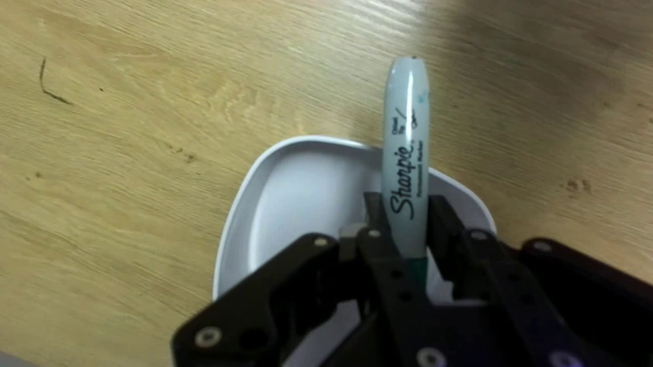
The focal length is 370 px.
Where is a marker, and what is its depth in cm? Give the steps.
Position in the image: (404, 174)
Edges: (382, 168), (428, 168)
Apparent size = 428 − 382 = 46 px
True size ≈ 2.0 cm
Depth = focal length × true size ÷ apparent size = 370 × 2.0 ÷ 46 = 16.1 cm
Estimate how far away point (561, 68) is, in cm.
27.1
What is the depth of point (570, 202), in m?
0.29
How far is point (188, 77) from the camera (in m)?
0.29
